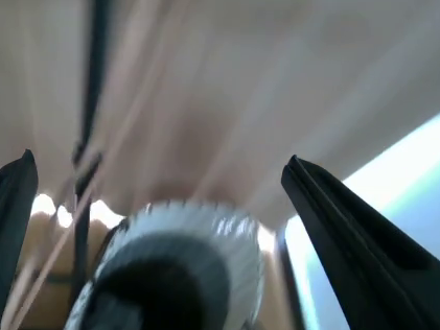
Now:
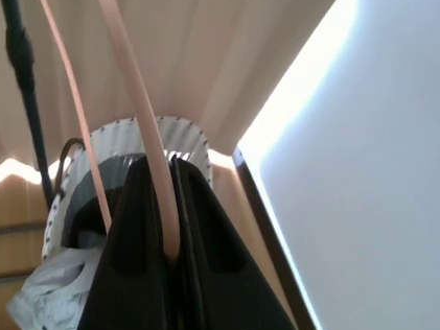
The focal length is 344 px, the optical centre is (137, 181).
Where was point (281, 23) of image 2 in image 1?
[368, 123]
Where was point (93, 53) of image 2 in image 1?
[157, 116]
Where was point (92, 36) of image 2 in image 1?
[161, 100]
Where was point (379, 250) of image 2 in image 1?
out of view
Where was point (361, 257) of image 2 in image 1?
out of view
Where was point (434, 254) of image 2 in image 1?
out of view
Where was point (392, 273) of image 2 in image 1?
out of view
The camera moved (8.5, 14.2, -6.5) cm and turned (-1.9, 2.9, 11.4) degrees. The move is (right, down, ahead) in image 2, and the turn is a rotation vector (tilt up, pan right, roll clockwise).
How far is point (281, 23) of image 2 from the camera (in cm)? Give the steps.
Same point in image 1: (368, 123)
Lens distortion: small
With the camera's turn undone = (368, 123) rotated by (1.9, -2.9, -11.4) degrees = (329, 71)
Parallax in x = 329 - 281 = 48 px
Pixels from centre = 329 - 137 = 192 px
Depth = (focal length * move right - pixels from centre * move ahead) / parallax = (344 * 8.5 - 192 * (-6.5)) / 48 = (2924 - (-1248)) / 48 = 4172 / 48 = 86.9 cm
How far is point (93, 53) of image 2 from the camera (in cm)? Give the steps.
Same point in image 1: (157, 116)
Lens distortion: small
With the camera's turn undone = (157, 116) rotated by (1.9, -2.9, -11.4) degrees = (125, 103)
Parallax in y = 103 - 53 = 50 px
Pixels from centre = 103 - 181 = -78 px
Depth = (focal length * move down - pixels from centre * move ahead) / parallax = (344 * 14.2 - (-78) * (-6.5)) / 50 = (4884.8 - 507) / 50 = 4377.8 / 50 = 87.6 cm
